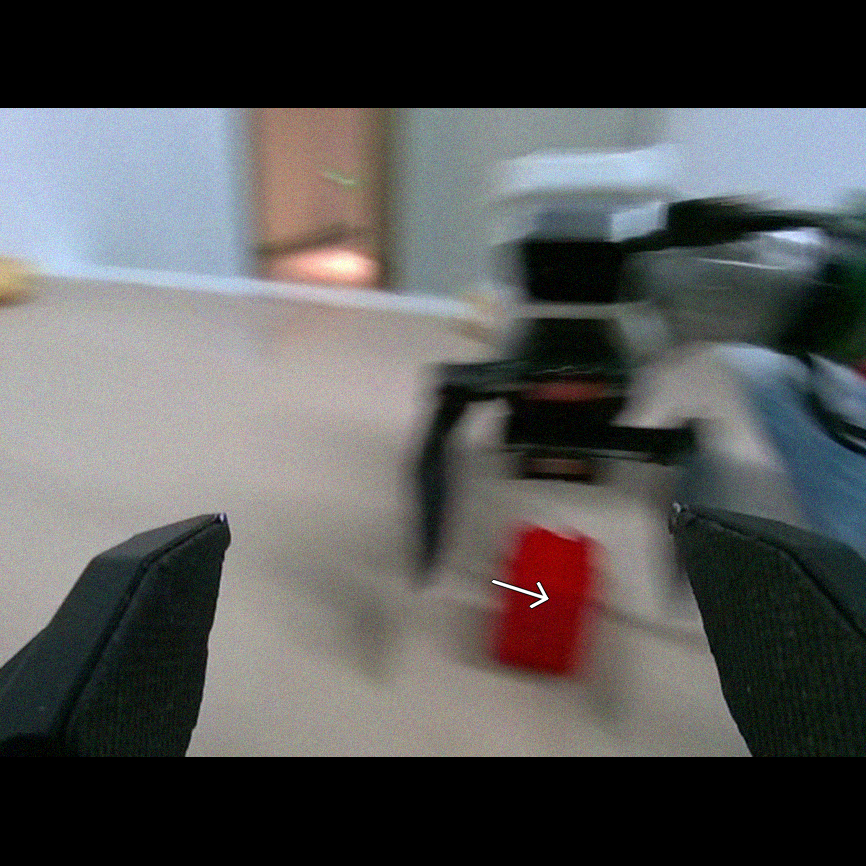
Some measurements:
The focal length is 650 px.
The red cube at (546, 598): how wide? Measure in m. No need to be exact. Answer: About 0.03 meters.
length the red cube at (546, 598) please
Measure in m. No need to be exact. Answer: Approximately 0.05 meters.
